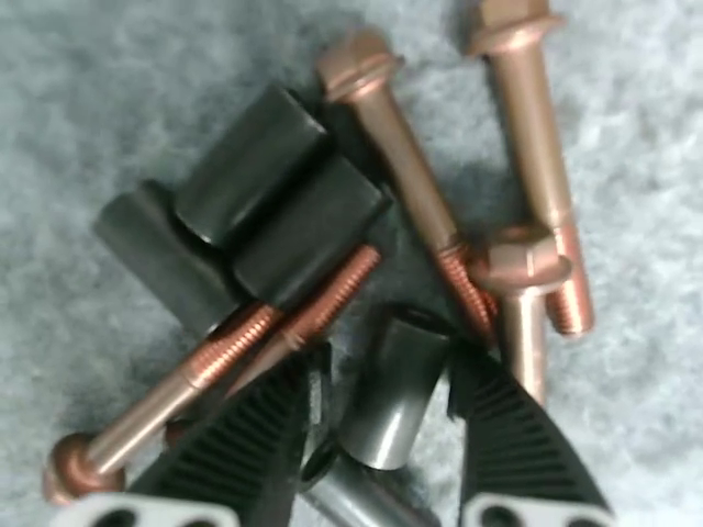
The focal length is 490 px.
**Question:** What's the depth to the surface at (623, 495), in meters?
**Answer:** Seen from the camera, the surface at (623, 495) lies at a depth of 0.125 meters.

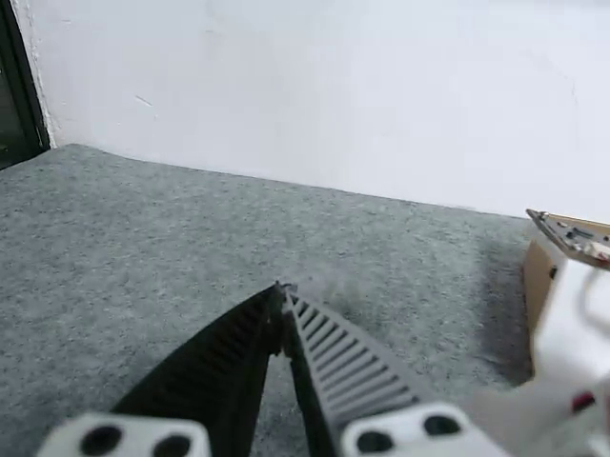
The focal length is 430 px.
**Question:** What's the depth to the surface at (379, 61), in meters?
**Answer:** Seen from the camera, the surface at (379, 61) lies at a depth of 0.411 meters.

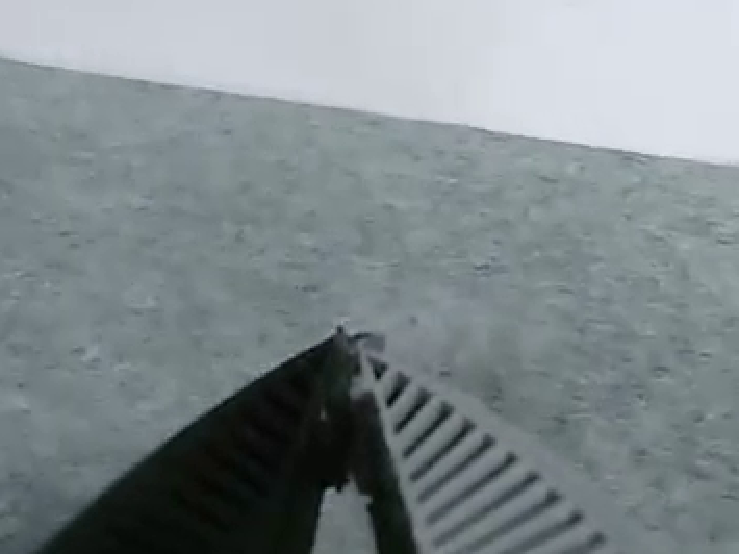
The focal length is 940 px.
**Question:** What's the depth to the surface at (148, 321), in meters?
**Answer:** Seen from the camera, the surface at (148, 321) lies at a depth of 0.343 meters.

